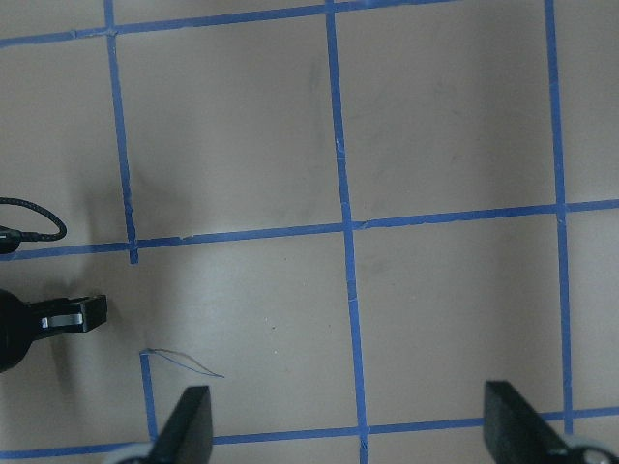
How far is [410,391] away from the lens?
52.3 centimetres

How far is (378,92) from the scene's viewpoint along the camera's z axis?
49.7cm

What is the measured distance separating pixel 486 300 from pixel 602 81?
0.27 m

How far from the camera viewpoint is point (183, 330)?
0.52m

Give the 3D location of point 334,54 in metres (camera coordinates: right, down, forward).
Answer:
(0.025, -0.195, 0.495)

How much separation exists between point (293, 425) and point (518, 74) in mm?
473

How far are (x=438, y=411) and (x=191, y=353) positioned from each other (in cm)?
29.6

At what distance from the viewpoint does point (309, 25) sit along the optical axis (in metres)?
0.49

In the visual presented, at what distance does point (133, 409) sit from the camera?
0.53 metres

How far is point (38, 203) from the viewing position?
1.689 ft

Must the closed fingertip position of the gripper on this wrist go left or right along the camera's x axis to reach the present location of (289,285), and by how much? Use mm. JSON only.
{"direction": "left", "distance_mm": 37}

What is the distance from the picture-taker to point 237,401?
0.53m

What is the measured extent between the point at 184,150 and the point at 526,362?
18.12 inches

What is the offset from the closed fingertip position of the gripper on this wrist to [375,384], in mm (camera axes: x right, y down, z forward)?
(63, 119, 363)

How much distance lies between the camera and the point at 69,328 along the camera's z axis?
1.415 ft

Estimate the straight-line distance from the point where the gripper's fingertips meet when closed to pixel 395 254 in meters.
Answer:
0.36

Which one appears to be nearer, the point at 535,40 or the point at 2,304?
the point at 2,304

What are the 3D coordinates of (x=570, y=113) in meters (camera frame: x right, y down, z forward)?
(0.285, -0.131, 0.494)

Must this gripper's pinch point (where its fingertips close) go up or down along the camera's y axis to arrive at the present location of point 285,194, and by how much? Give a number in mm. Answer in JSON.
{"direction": "up", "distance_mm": 100}

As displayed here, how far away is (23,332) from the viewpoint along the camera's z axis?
38.4 cm

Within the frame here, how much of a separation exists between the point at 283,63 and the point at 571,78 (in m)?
0.32

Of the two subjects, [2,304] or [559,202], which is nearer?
[2,304]

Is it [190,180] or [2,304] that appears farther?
[190,180]

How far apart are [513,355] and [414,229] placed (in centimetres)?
18.5

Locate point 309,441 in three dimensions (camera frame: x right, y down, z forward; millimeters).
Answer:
(-2, 247, 530)
